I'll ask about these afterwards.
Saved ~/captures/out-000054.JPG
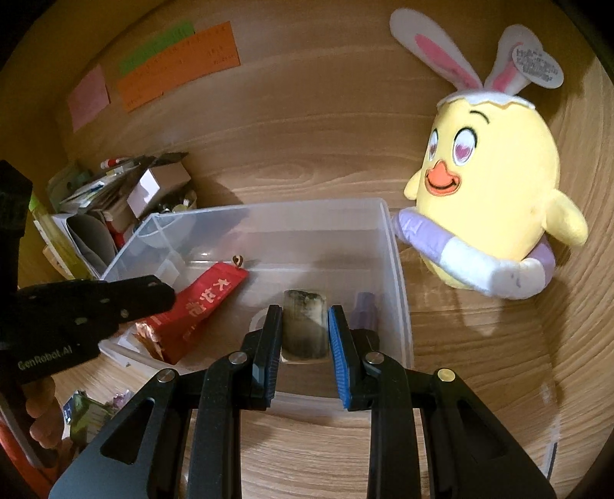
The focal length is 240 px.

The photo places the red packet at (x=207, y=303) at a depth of 0.218 meters.
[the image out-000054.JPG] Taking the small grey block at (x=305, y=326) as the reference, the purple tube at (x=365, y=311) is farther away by 0.058 meters.
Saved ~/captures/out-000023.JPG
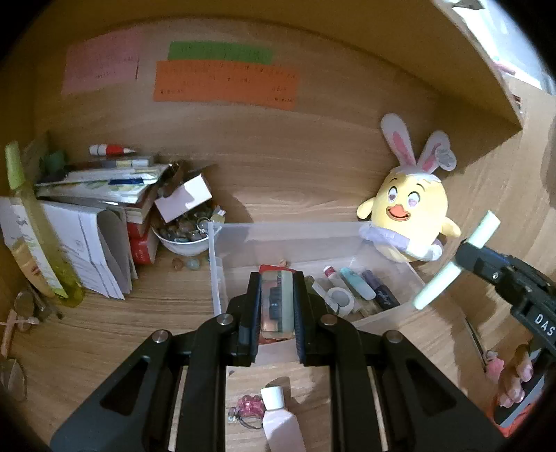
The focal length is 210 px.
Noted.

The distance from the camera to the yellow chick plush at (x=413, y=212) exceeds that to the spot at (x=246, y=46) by 0.092 meters.
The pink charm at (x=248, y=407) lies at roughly 0.149 meters from the camera.
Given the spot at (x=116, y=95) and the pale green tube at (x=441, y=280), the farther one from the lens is the spot at (x=116, y=95).
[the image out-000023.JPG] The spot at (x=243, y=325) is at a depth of 0.077 meters.
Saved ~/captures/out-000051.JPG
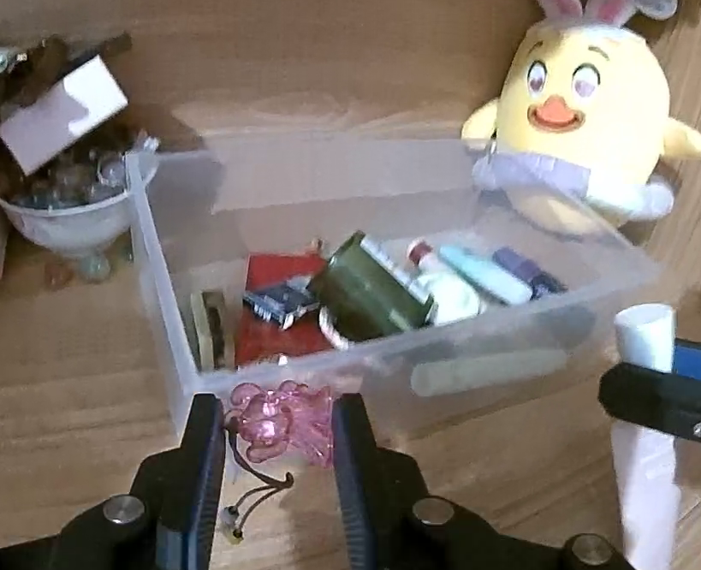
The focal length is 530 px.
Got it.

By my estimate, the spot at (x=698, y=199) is 0.382 meters from the camera.
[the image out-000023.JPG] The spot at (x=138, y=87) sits 0.205 meters from the camera.
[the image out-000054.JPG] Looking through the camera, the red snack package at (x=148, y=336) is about 0.176 meters away.
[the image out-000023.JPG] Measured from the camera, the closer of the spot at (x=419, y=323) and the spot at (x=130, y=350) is the spot at (x=130, y=350).
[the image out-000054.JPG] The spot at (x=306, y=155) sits 0.271 meters from the camera.
